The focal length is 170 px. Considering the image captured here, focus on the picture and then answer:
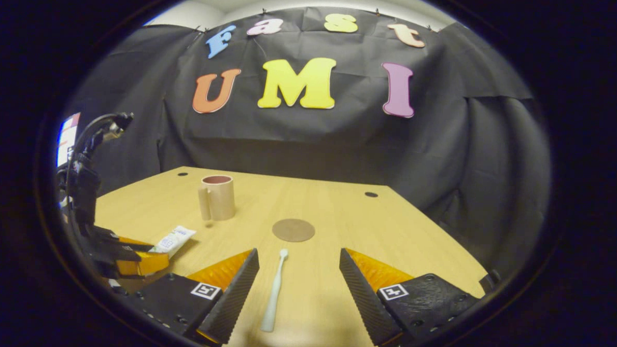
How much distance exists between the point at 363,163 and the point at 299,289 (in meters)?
0.61

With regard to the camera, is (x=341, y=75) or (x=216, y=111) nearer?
(x=341, y=75)

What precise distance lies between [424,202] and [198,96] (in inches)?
55.05

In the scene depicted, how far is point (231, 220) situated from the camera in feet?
1.09

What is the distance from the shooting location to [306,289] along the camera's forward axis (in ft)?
0.56

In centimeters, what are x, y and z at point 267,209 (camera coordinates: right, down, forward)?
(-10.4, 10.4, 41.0)

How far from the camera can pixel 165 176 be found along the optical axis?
1.860 feet

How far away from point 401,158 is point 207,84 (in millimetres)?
1131

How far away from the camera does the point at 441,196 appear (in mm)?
625

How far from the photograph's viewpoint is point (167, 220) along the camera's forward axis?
0.871 ft

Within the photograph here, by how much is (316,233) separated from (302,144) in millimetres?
467

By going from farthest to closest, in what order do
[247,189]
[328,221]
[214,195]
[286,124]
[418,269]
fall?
[286,124], [247,189], [328,221], [214,195], [418,269]

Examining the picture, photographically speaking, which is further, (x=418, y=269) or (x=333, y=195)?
(x=333, y=195)

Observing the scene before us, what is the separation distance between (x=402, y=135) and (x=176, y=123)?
125.0 centimetres

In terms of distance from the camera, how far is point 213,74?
70.0 cm

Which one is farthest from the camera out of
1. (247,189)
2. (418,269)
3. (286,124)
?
(286,124)

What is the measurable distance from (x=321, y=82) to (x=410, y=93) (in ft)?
1.33

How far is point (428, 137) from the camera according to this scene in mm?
587

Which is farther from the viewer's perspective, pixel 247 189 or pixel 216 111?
pixel 216 111

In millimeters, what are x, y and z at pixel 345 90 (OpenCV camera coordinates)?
(161, -407, 624)

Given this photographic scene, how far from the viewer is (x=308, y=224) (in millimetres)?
353

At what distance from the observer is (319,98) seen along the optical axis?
2.138 ft

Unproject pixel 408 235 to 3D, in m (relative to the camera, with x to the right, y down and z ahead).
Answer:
(0.233, 0.160, 0.309)
